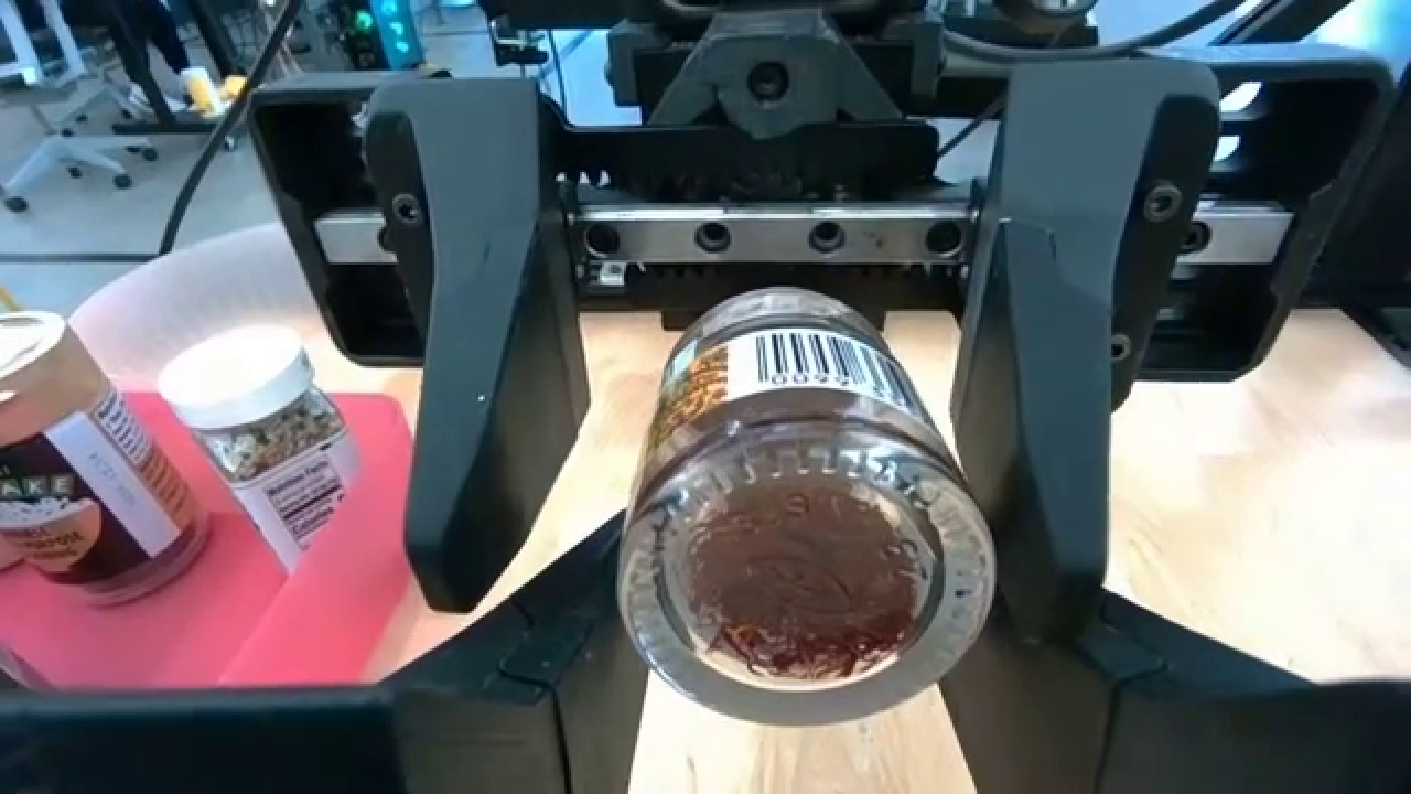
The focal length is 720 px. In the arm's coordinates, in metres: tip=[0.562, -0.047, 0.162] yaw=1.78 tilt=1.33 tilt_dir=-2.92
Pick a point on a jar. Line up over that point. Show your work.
Jar: pixel (805, 530)
Where the gripper would land: (777, 528)
Gap right in the image ~ 0.001 m
Gap up in the image ~ -0.031 m
Image right, in the arm's axes = (cos(yaw), sin(yaw)) = (cos(1.78), sin(1.78)) = (-0.208, 0.978)
Image up, in the arm's axes = (-sin(yaw), cos(yaw)) = (-0.978, -0.208)
Move = gap right * image right + gap up * image up = 0.001 * (-0.208, 0.978) + (-0.031) * (-0.978, -0.208) = (0.030, 0.007) m
Target = tip + move = (0.562, -0.047) + (0.030, 0.007) = (0.592, -0.040) m
Length of the move = sqrt(0.030**2 + 0.007**2) = 0.031 m
Lined up before moving (within 0.02 m)? 0.031 >= 0.02, so no
